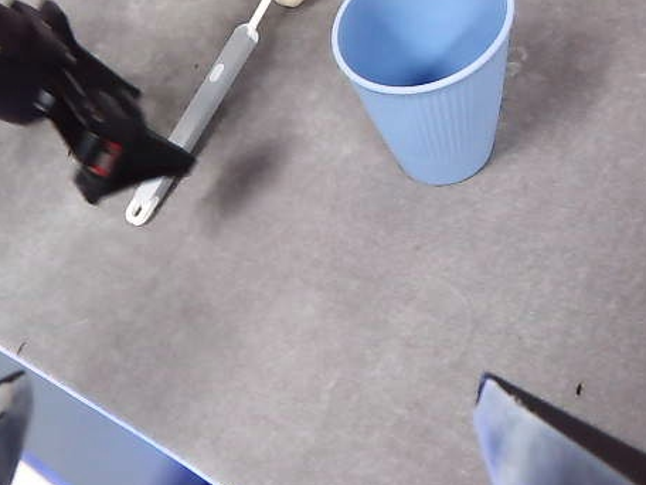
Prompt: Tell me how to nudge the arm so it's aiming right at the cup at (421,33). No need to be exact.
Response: right: 4 in; up: 3 in

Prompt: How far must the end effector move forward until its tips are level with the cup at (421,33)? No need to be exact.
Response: 10 in

